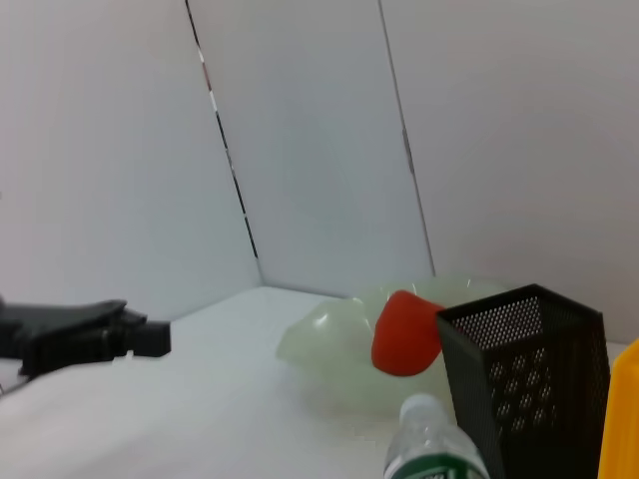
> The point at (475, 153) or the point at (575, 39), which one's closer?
point at (575, 39)
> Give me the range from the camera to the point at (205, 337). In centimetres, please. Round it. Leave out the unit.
81
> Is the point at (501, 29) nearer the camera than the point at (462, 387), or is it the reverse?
point at (462, 387)
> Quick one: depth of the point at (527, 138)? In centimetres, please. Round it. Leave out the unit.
52
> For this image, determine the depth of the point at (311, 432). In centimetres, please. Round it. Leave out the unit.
50
